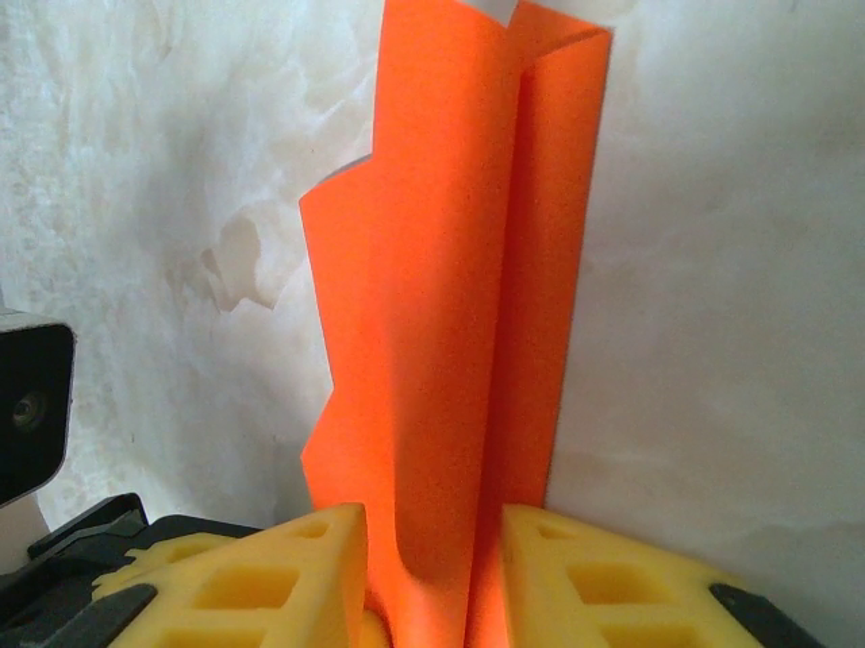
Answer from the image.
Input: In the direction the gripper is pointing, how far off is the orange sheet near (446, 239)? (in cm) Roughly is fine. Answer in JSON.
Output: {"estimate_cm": 1}
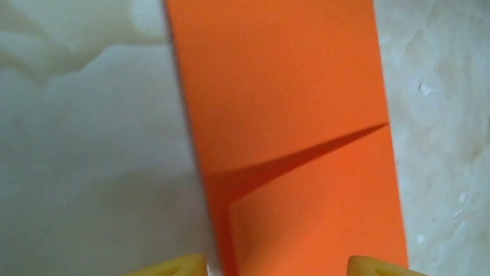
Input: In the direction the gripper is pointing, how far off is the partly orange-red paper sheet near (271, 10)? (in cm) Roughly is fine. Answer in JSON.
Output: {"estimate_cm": 6}
